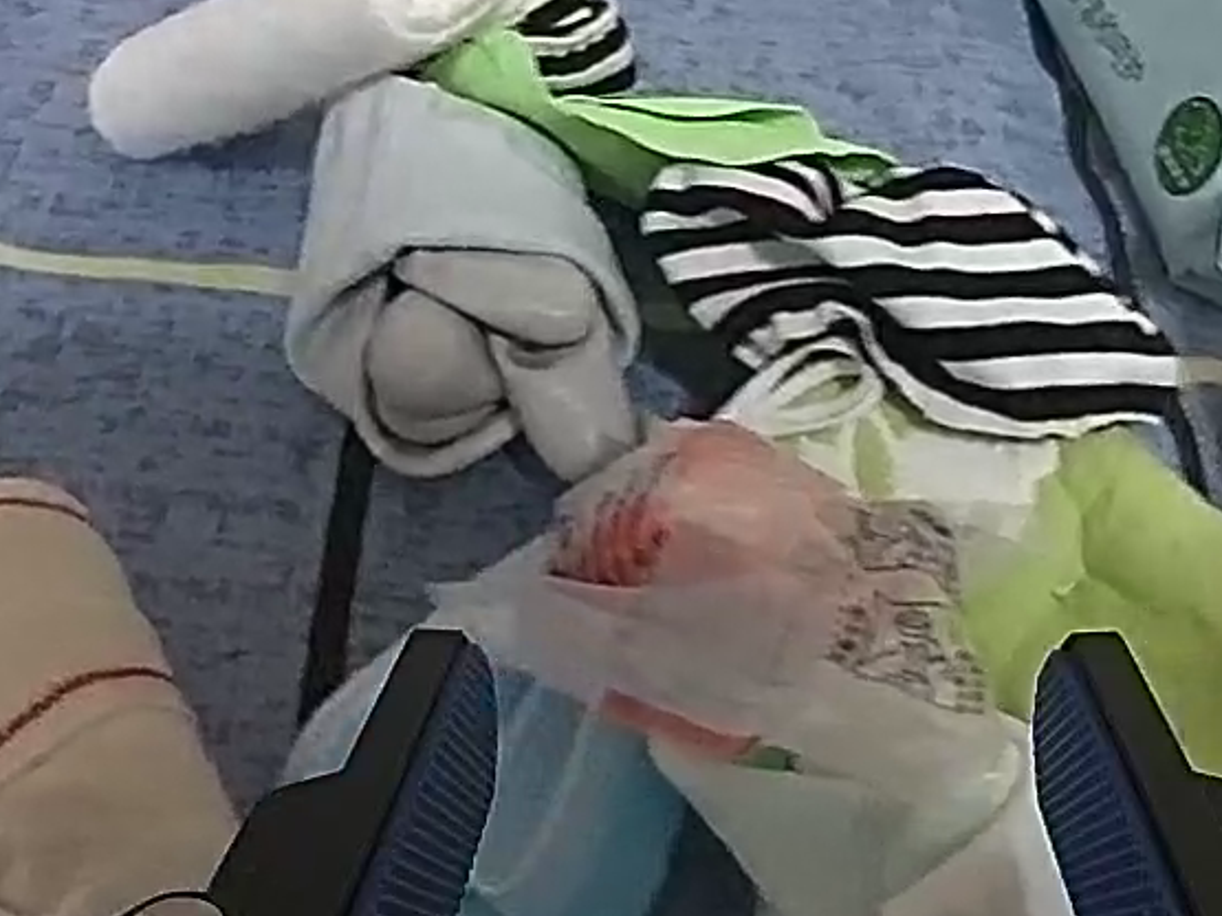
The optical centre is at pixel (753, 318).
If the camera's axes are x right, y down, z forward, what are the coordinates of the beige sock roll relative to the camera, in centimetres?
(-8.6, 5.6, 14.3)

